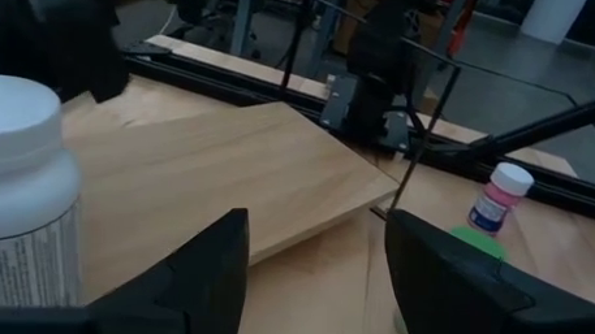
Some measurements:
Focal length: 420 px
point (x=57, y=113) distance to camera: 17 cm
larger camera distance point (x=34, y=65) or point (x=317, y=154): Point (x=317, y=154)
depth to point (x=228, y=35): 290 cm
point (x=470, y=94) to point (x=369, y=20) depth separation: 283 cm
measured distance point (x=57, y=113) to point (x=369, y=20): 42 cm
